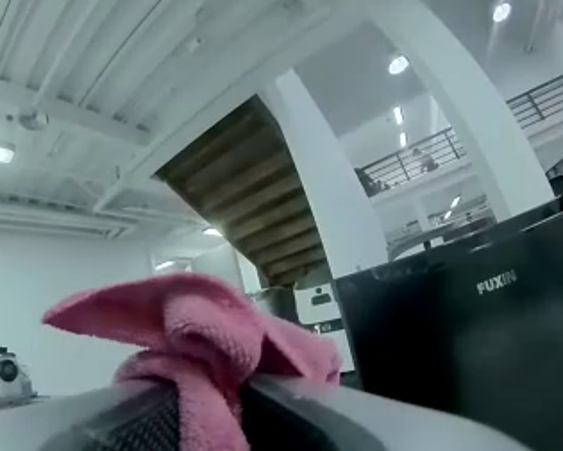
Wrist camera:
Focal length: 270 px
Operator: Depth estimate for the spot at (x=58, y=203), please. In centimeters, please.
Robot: Maybe 243.5 cm.
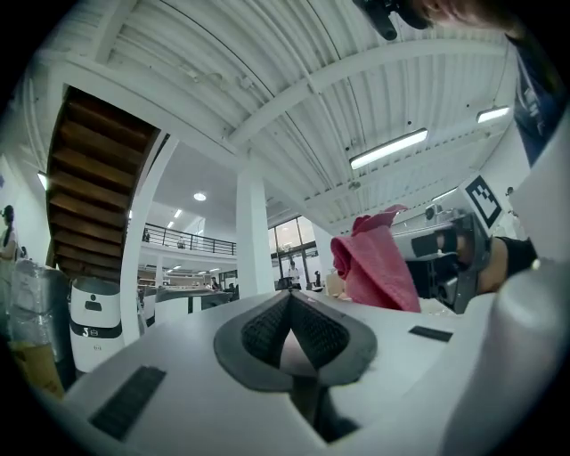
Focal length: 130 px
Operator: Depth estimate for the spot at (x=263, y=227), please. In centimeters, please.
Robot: Maybe 131.5 cm.
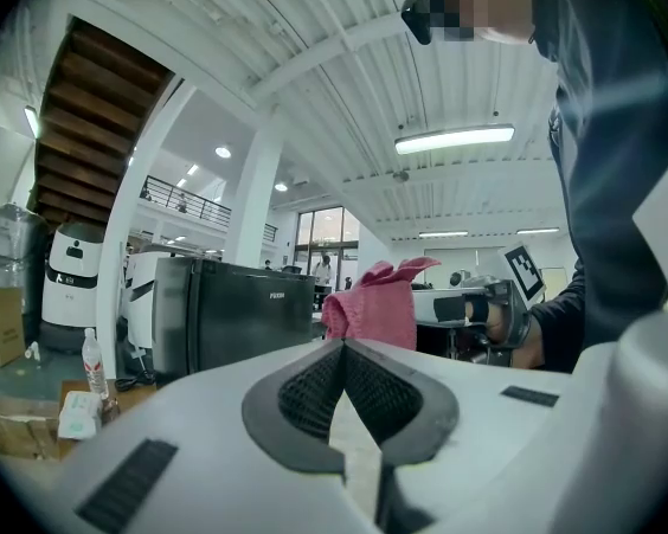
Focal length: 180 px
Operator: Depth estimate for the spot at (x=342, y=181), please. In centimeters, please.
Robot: Maybe 276.2 cm.
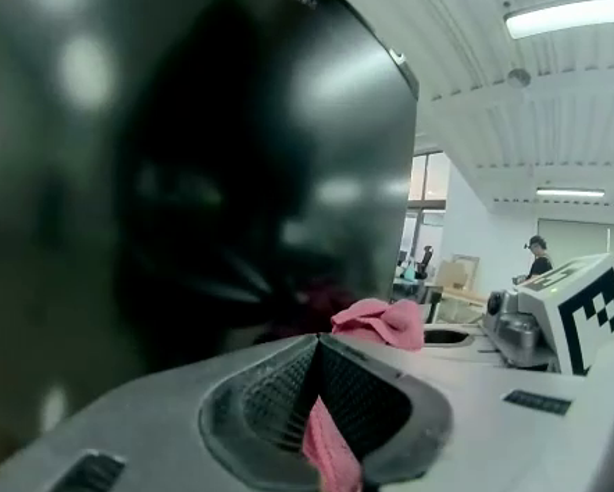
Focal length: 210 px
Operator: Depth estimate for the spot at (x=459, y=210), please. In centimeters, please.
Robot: Maybe 464.3 cm.
